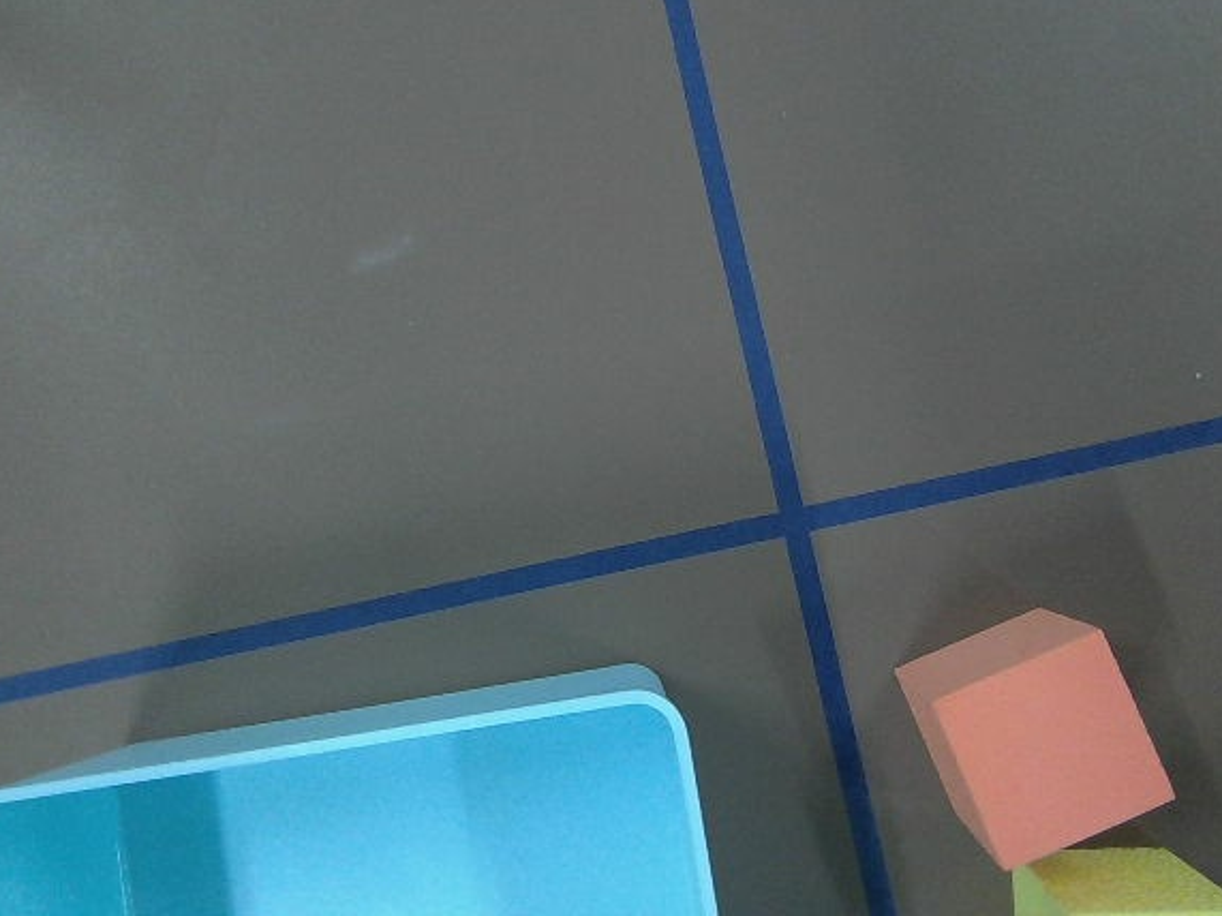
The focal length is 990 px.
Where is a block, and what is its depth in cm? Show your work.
Location: (1024, 707)
Edges: (989, 630), (1081, 839)
Size in the image = √((1081 − 989)² + (839 − 630)²) = 228 px
Actual size ≈ 7.8 cm
Depth = focal length × actual size ÷ size in the image = 990 × 7.8 ÷ 228 = 33.9 cm
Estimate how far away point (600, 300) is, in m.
0.41
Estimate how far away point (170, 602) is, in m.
0.41
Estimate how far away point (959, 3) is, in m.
0.41
